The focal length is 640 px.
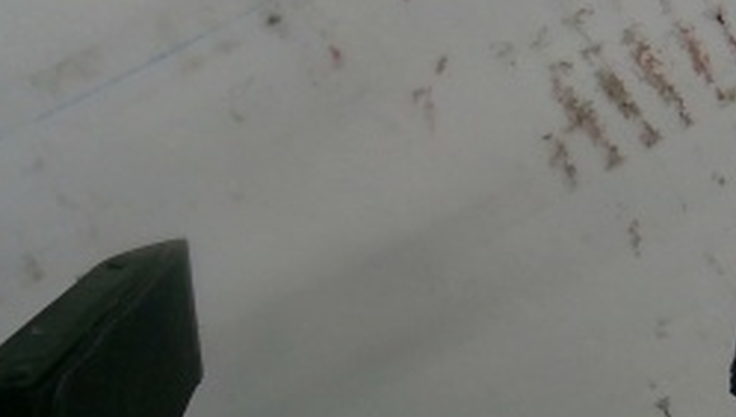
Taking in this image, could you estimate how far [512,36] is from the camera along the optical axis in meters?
0.160

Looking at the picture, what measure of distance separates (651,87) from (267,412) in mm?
125

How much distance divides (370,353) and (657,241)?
0.254 feet

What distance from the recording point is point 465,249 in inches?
6.16

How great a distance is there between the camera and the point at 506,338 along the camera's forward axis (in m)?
0.156

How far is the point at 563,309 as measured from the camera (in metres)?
0.157

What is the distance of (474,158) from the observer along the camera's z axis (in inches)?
6.21

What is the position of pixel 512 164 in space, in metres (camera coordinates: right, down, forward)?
(0.036, -0.011, 0.158)

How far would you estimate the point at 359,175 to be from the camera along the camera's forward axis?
6.16 inches

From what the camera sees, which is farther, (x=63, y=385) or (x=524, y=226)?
(x=524, y=226)

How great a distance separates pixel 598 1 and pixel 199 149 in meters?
0.106

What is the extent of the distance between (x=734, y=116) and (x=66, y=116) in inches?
6.51

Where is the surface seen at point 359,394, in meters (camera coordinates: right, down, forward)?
(-0.002, 0.045, 0.154)

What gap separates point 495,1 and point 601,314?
0.083m

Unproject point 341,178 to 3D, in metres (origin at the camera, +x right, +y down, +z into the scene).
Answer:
(-0.006, -0.007, 0.156)

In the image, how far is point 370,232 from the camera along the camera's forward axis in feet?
0.512

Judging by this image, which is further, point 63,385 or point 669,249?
point 669,249

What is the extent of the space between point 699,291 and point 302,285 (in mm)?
100

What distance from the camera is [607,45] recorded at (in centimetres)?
16.0

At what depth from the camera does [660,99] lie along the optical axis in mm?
160
